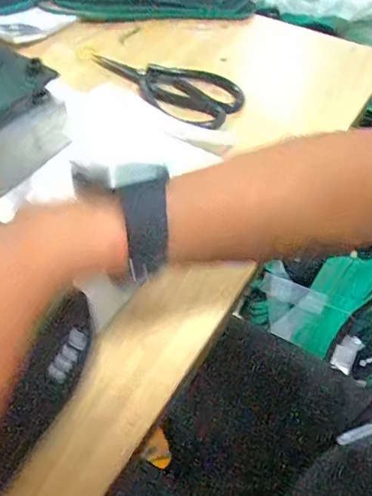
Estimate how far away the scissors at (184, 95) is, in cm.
53.3
